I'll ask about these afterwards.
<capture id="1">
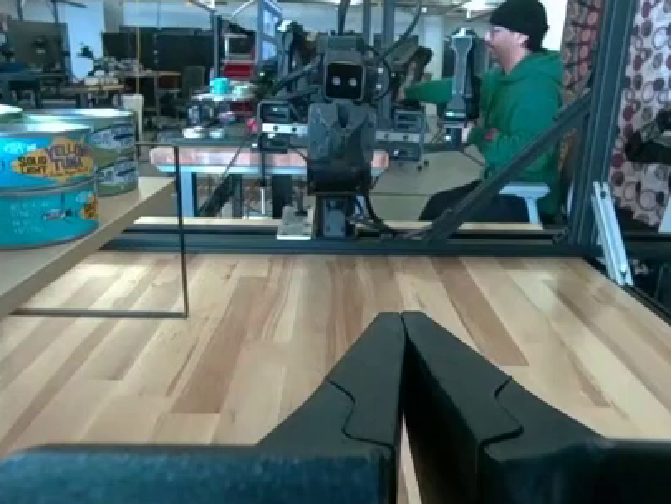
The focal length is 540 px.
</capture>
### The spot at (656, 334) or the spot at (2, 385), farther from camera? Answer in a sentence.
It's the spot at (656, 334).

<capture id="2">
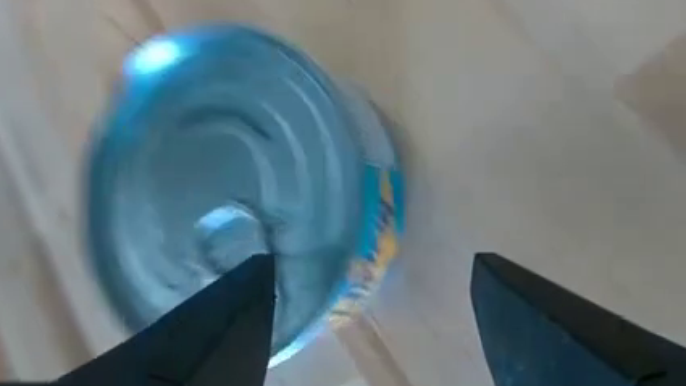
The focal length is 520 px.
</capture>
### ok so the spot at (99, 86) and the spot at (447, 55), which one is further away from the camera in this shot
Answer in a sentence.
It's the spot at (99, 86).

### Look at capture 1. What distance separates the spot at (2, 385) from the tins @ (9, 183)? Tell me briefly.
Roughly 8.6 in in a straight line.

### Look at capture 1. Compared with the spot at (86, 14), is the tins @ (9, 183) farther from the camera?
No

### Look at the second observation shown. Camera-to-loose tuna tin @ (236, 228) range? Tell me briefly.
Maybe 5.1 in.

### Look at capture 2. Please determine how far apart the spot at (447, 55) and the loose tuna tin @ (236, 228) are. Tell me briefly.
Estimated: 2.8 in.

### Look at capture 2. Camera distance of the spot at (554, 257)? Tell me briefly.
Roughly 5.0 in from the viewpoint.

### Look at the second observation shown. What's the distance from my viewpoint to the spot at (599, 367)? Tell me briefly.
2.6 in from the camera.

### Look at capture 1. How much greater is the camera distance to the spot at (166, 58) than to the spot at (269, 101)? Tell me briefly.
About 135.0 in further away.

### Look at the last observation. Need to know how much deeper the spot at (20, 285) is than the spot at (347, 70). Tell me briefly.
2.2 in behind.

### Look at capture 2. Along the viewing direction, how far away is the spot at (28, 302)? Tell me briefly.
Depth: 8.1 in.

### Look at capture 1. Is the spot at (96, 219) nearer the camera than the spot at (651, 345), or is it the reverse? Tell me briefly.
Going with the spot at (96, 219).

